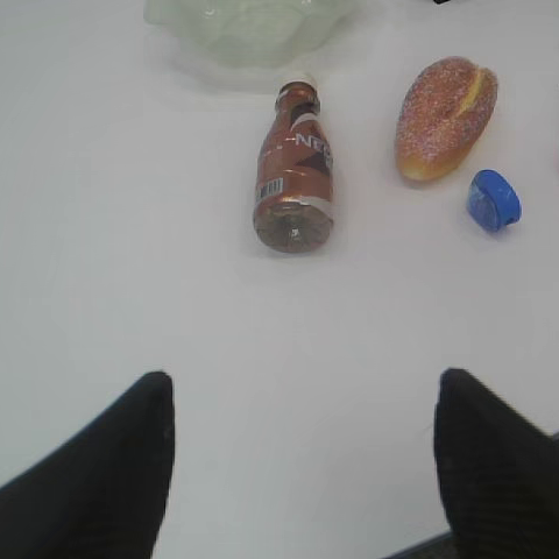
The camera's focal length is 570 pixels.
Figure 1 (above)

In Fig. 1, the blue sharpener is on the right.
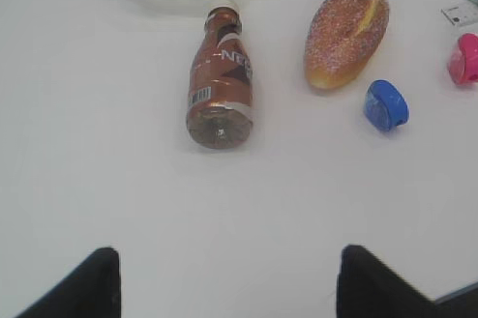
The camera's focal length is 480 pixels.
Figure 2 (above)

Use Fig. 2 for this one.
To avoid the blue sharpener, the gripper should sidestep left.
